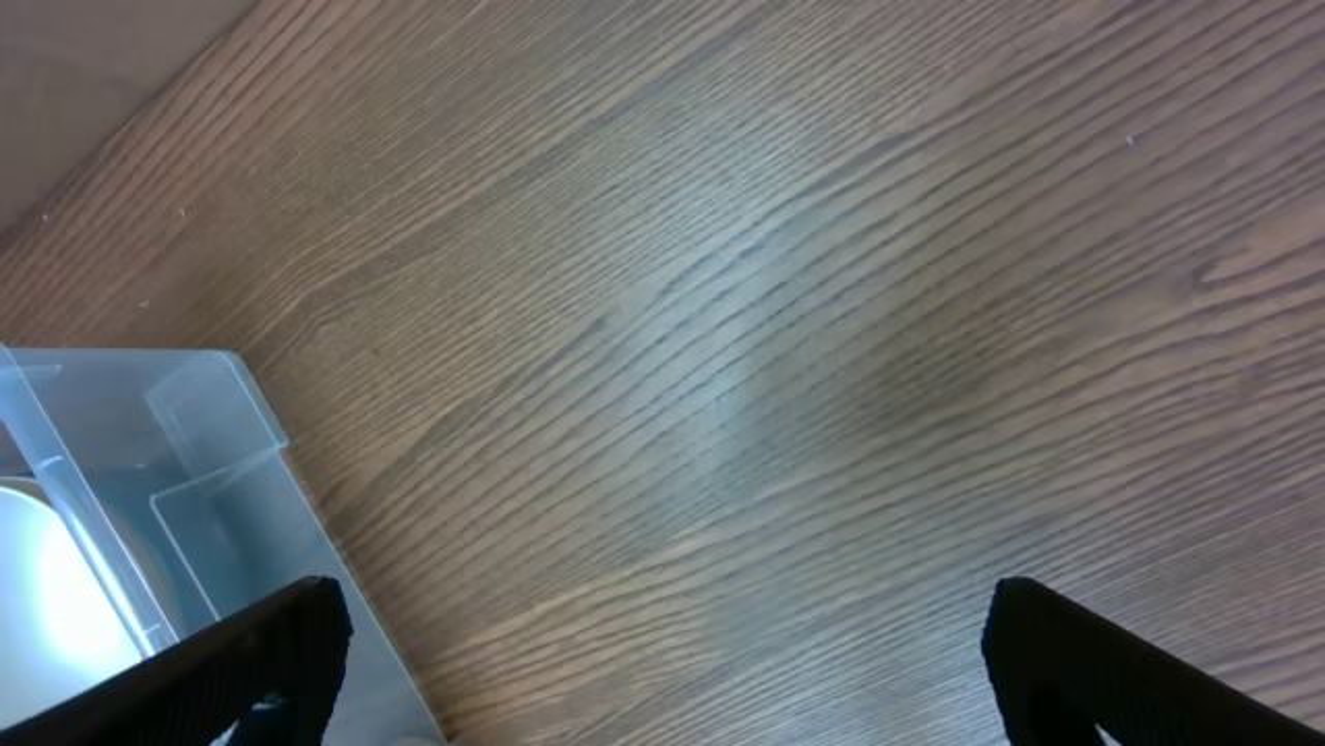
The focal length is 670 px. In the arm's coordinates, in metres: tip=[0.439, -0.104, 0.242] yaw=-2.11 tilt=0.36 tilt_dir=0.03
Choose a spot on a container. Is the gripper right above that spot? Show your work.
Container: at (145, 436)
Going straight down, the gripper lands at: (759, 381)
Gap right in the image ≈ -0.319 m
Gap up in the image ≈ -0.035 m
Image right, in the arm's axes = (cos(yaw), sin(yaw)) = (cos(-2.11), sin(-2.11)) = (-0.513, -0.858)
Image up, in the arm's axes = (-sin(yaw), cos(yaw)) = (0.858, -0.513)
Move = gap right * image right + gap up * image up = -0.319 * (-0.513, -0.858) + (-0.035) * (0.858, -0.513) = (0.134, 0.292) m
Goal = tip + move = (0.439, -0.104) + (0.134, 0.292) = (0.573, 0.188) m
Distance to move = sqrt(0.134^2 + 0.292^2) = 0.321 m
Lined up (within 0.02 m)? 0.321 >= 0.02, so no
